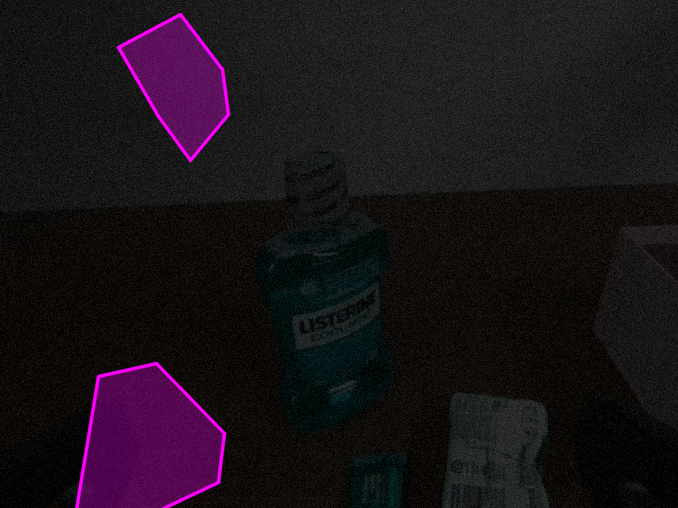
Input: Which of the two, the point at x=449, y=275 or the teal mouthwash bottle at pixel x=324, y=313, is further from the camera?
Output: point at x=449, y=275
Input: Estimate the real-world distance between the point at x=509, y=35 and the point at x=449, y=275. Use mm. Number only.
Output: 295
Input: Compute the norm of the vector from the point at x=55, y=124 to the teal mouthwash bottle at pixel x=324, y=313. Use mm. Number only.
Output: 531
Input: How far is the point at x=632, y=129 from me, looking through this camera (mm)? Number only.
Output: 560
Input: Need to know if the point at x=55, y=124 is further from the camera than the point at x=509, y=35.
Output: yes
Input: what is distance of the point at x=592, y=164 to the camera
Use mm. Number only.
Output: 586
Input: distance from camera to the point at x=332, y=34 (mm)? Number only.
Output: 525
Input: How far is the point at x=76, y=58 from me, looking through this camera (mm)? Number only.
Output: 553
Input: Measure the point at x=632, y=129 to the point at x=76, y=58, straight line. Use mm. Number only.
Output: 685
